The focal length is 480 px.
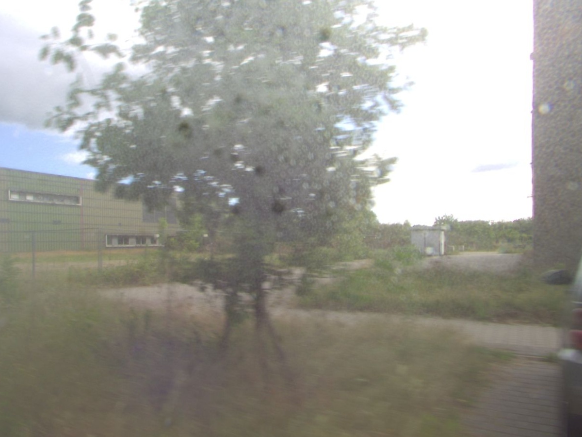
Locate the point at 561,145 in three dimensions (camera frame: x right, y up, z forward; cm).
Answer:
(774, 199, 1486)

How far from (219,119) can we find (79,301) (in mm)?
5007

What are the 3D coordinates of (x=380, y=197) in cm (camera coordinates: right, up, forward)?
(84, 18, 471)

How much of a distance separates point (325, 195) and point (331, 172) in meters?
0.40

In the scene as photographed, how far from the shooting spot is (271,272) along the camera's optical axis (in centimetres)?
445

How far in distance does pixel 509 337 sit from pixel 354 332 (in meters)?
2.38

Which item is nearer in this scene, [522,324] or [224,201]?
[224,201]

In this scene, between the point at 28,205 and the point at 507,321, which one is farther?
the point at 28,205

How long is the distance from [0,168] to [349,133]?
60.6 metres

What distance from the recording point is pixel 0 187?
174 ft

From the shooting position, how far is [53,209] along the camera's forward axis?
196 ft

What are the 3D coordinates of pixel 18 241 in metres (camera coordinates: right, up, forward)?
(-33.27, -2.58, 54.86)

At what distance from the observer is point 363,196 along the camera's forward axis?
4.67 meters

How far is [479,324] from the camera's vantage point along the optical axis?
803cm

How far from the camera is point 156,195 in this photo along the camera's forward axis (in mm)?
4464

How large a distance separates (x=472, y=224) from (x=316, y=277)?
72886 millimetres

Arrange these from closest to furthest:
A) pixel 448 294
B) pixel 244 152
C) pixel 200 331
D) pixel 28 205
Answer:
1. pixel 244 152
2. pixel 200 331
3. pixel 448 294
4. pixel 28 205

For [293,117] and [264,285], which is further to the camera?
[264,285]

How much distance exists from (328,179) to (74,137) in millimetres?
2025

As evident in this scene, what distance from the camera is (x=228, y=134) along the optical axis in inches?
145

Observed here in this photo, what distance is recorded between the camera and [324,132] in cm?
381

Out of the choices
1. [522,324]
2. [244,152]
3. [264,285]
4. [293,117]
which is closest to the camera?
[293,117]

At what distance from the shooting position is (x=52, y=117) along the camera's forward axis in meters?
3.57
